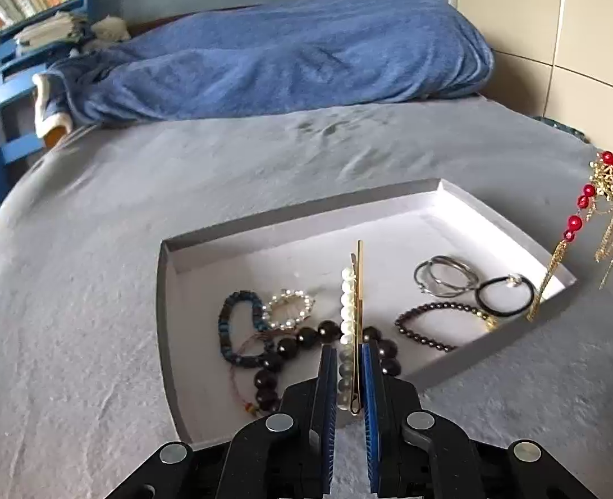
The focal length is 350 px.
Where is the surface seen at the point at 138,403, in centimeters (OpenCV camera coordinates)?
(-11.4, 9.8, 19.2)

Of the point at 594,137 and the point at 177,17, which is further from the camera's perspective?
the point at 177,17

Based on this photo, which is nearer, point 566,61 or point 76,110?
point 76,110

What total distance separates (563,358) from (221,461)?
0.795 ft

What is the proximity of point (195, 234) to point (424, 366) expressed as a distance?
8.39 inches

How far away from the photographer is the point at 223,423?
0.585 ft

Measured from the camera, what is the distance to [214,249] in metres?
0.301

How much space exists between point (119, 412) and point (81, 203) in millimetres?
386

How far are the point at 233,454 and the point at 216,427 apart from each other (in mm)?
129

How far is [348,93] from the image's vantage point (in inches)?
34.82

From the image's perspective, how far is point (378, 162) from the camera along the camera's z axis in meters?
0.500

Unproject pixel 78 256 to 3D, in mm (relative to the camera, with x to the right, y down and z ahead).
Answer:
(-263, 4, 335)

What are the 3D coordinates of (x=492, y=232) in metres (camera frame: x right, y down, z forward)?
(0.176, -0.018, 0.297)

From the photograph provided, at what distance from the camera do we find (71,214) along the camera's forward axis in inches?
16.49

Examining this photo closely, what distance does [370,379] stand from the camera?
9.3 cm

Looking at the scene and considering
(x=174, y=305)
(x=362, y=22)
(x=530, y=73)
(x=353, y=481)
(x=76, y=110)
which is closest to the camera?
(x=353, y=481)

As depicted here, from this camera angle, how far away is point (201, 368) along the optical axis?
8.39 inches

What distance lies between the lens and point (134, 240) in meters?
0.355

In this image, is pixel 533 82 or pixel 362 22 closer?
pixel 362 22

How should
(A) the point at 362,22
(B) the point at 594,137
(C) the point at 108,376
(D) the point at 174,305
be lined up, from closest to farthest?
1. (C) the point at 108,376
2. (D) the point at 174,305
3. (A) the point at 362,22
4. (B) the point at 594,137

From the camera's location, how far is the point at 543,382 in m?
0.179

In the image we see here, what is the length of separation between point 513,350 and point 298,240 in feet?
0.693

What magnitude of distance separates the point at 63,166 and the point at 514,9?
190.4 centimetres
